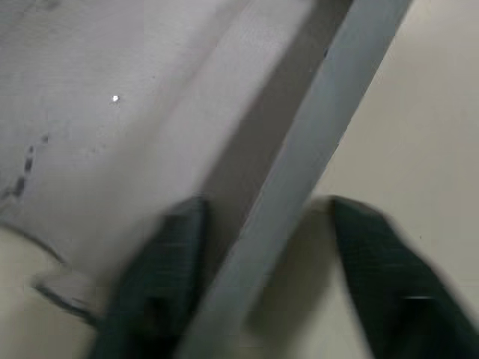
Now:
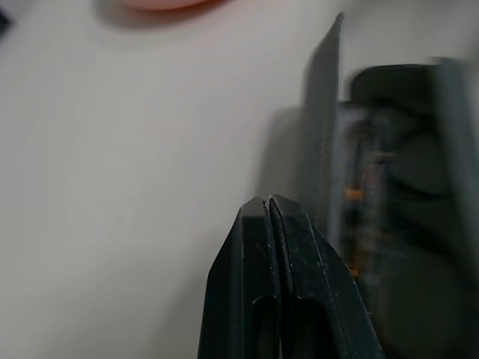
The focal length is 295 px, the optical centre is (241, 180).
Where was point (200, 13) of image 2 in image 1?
out of view
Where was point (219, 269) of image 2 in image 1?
on the gripper
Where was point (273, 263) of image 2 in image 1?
on the gripper
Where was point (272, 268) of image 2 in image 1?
on the gripper
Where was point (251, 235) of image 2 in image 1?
on the gripper
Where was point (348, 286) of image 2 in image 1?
on the gripper
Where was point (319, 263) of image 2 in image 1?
on the gripper
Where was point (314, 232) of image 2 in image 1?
on the gripper
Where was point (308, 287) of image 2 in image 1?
on the gripper
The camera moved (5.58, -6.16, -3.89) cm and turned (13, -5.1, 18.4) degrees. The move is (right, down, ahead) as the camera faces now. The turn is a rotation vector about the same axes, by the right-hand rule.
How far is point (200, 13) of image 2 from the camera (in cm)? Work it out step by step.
In image 1: out of view, so can't triangulate
Depth by eye: about 25.9 cm
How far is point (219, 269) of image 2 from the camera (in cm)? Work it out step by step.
In image 1: it moves with the camera, so can't triangulate
Depth by eye: about 6.5 cm
